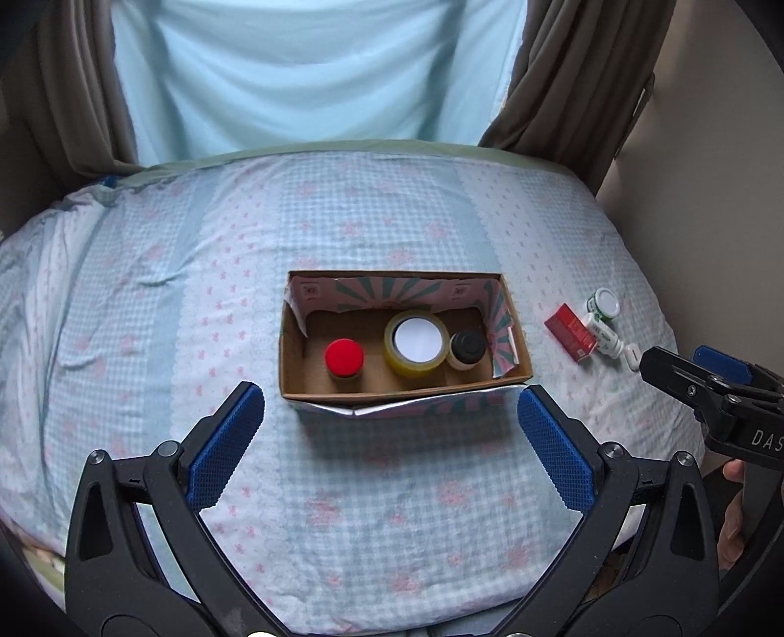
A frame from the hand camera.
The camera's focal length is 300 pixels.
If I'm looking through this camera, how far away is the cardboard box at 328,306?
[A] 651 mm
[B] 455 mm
B
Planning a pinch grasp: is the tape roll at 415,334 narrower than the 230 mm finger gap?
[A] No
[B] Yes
B
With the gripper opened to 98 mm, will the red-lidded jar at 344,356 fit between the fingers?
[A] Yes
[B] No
A
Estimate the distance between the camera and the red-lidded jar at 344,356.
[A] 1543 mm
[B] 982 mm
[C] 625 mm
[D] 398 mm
D
